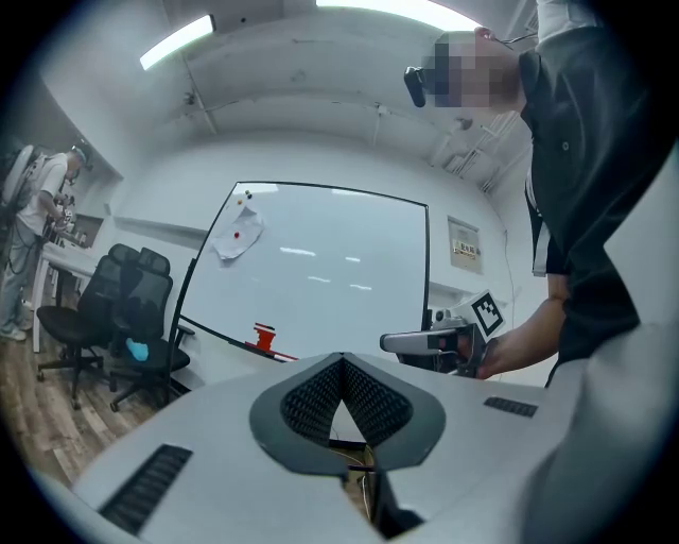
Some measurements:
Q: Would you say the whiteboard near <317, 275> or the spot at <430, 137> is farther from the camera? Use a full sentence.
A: For the whiteboard near <317, 275> versus the spot at <430, 137>, the deeper object is the spot at <430, 137>.
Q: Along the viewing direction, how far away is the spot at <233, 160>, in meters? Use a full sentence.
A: The range from the camera to the spot at <233, 160> is 1.423 m.
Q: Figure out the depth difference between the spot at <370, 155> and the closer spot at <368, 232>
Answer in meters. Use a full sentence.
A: From the viewpoint, the spot at <370, 155> is farther than the spot at <368, 232> by approximately 0.793 m.
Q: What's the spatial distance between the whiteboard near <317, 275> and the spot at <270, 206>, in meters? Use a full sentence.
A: The Euclidean distance from the whiteboard near <317, 275> to the spot at <270, 206> measures 0.486 m.
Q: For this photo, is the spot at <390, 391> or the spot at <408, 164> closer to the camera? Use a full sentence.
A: The spot at <390, 391> and the spot at <408, 164> differ in depth, and the closer of them is the spot at <390, 391>.
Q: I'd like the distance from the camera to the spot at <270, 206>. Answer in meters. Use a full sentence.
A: The spot at <270, 206> is at a depth of 0.802 m.
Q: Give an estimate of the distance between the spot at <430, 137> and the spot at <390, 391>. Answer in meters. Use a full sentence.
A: Measured in 3D, the distance from the spot at <430, 137> to the spot at <390, 391> is 2.155 m.
